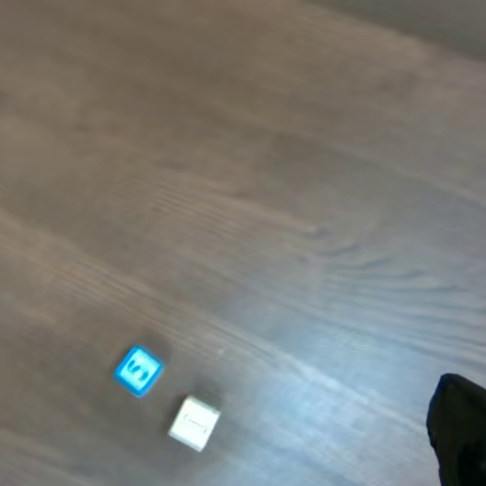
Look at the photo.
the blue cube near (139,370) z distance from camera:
0.357 metres.
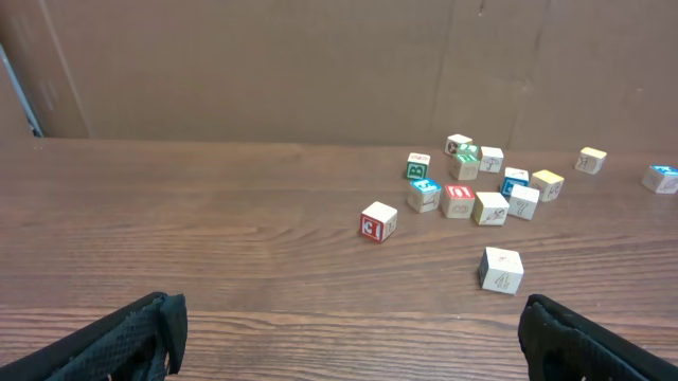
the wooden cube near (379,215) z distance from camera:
0.377 metres.
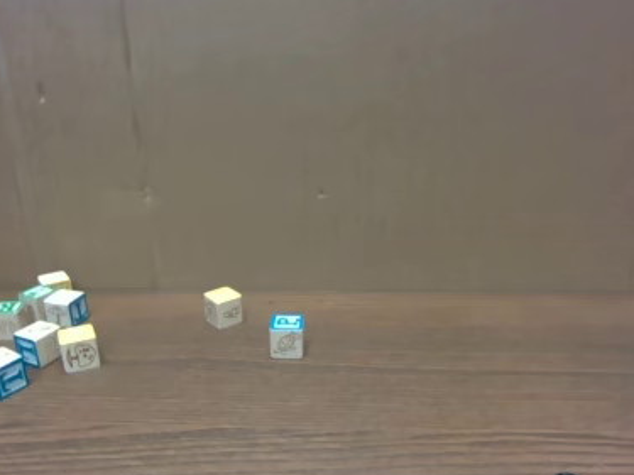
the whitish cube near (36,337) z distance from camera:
0.487 metres.
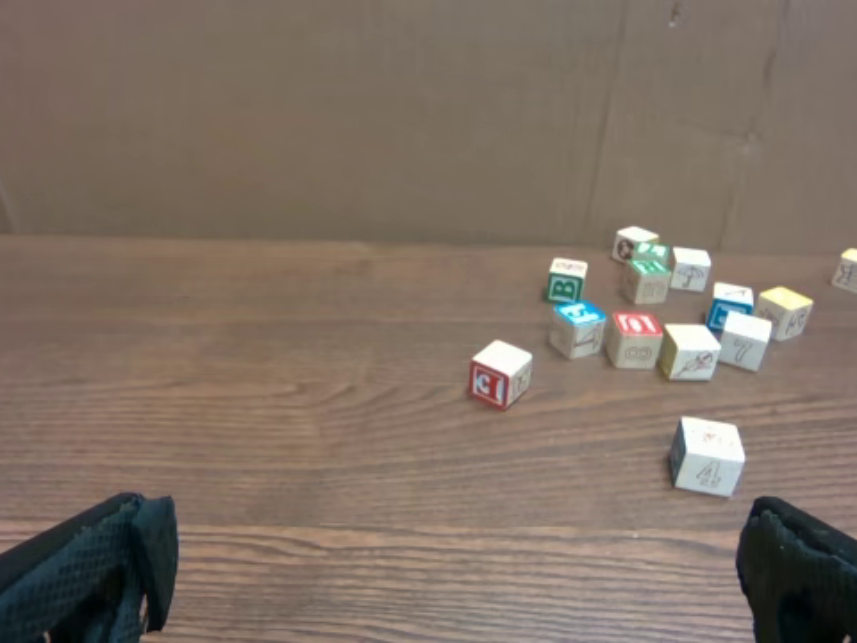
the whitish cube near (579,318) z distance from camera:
0.435 metres.
